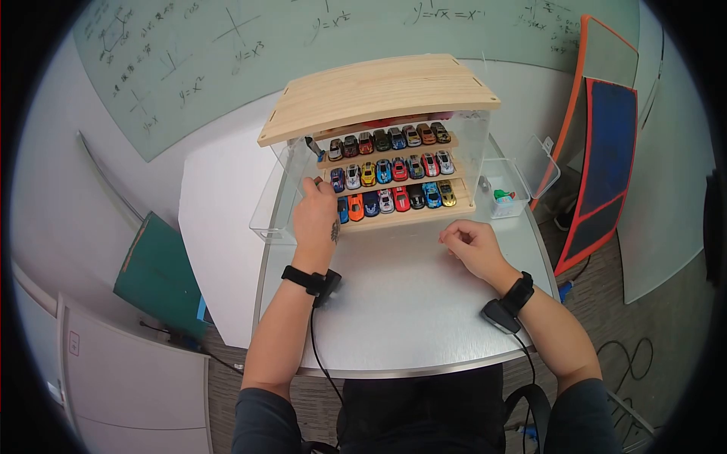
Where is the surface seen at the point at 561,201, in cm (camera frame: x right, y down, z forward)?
(115.6, -16.2, 101.2)

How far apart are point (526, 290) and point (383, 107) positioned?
324 millimetres

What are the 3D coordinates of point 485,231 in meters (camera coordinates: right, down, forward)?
(0.184, 0.004, 0.327)

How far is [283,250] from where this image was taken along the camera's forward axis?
49.3 centimetres

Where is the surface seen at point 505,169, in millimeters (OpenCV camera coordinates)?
(334, -144, 475)

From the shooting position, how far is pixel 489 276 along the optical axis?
0.32m

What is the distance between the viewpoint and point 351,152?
1.445 feet

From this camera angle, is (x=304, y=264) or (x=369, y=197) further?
(x=369, y=197)

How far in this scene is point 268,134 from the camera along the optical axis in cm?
27.5

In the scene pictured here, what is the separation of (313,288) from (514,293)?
310 millimetres

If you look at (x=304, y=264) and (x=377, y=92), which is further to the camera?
(x=304, y=264)

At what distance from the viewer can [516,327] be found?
285 millimetres

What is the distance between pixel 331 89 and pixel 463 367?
19.04 inches

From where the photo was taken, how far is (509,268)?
12.28 inches

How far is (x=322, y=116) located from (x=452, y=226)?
0.26 m

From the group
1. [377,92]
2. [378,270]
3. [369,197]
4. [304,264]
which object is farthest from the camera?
[369,197]

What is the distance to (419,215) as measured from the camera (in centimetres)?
44.1

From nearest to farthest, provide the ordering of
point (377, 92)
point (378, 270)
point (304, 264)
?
point (377, 92)
point (304, 264)
point (378, 270)

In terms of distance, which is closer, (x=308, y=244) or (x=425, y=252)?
(x=308, y=244)

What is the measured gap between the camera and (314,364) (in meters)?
0.35

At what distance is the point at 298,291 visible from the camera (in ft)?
1.06

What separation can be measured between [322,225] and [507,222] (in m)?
0.36

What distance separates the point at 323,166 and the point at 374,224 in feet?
0.52
